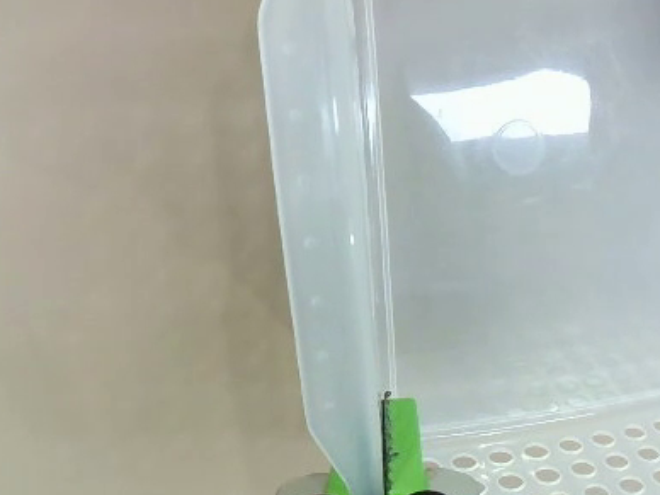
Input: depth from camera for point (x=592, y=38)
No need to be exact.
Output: ~7 inches.
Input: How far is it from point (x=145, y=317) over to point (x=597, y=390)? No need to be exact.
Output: ~7 inches.
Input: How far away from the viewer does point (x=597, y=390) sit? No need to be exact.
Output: ~9 inches.
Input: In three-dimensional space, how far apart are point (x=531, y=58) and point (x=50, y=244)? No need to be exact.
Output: ~6 inches.
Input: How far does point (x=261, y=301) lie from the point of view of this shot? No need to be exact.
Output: ~8 inches.
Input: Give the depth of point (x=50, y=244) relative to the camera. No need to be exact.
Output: ~7 inches.
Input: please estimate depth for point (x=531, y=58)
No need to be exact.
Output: ~7 inches.
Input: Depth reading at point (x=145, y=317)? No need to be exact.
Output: ~8 inches.
